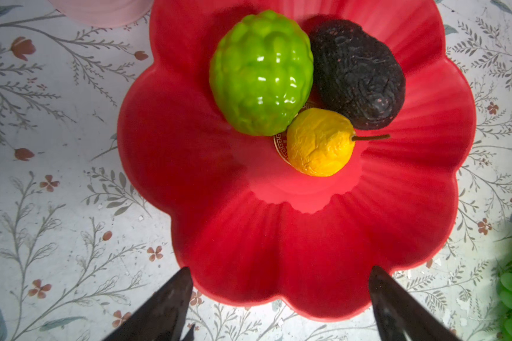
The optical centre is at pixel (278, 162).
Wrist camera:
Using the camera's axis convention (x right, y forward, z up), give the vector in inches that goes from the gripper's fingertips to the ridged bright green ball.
[-0.4, 0.6, 3.8]

